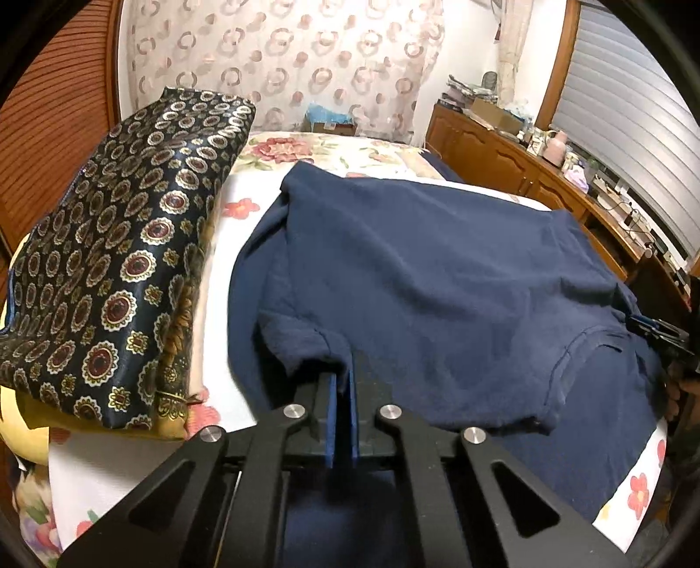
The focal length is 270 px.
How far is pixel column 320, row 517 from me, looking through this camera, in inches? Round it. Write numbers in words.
Three inches.
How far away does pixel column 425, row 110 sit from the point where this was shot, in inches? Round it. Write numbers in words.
Sixty-eight inches.
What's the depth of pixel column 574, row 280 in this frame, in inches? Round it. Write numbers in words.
Nine inches.
